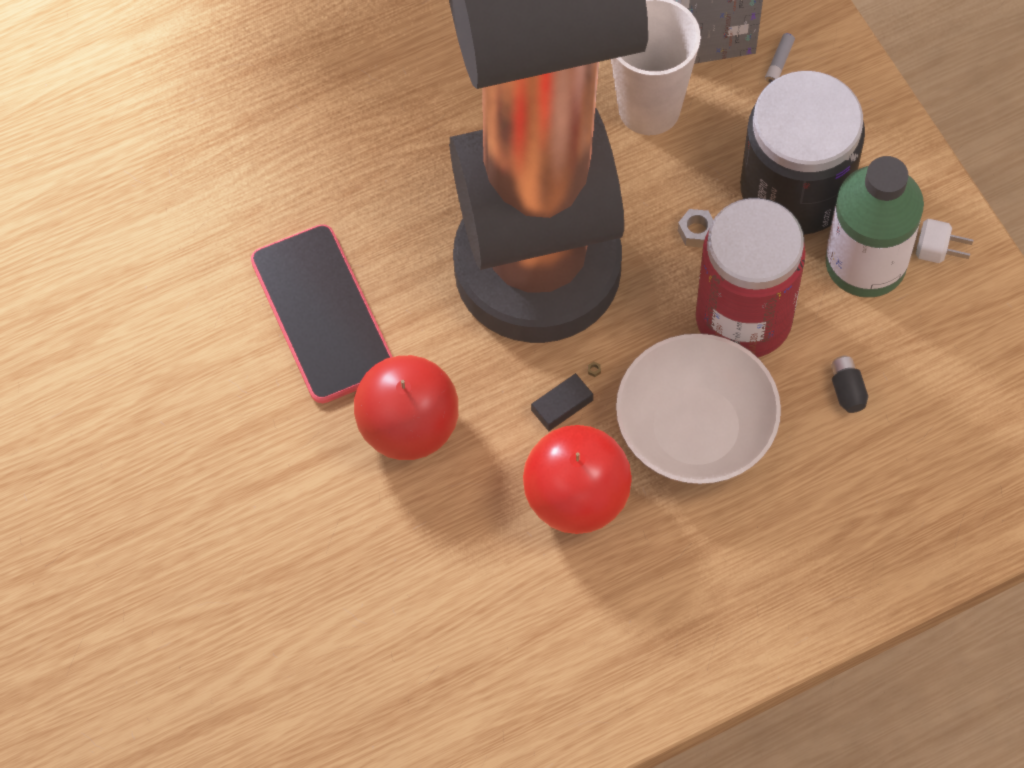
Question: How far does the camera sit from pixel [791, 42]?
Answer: 1.94 metres

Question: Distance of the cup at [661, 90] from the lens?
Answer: 1.84 metres

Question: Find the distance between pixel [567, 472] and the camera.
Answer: 1.72 metres

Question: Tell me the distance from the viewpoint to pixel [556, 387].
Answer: 1.81 metres

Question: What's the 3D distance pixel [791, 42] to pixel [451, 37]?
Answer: 0.27 metres

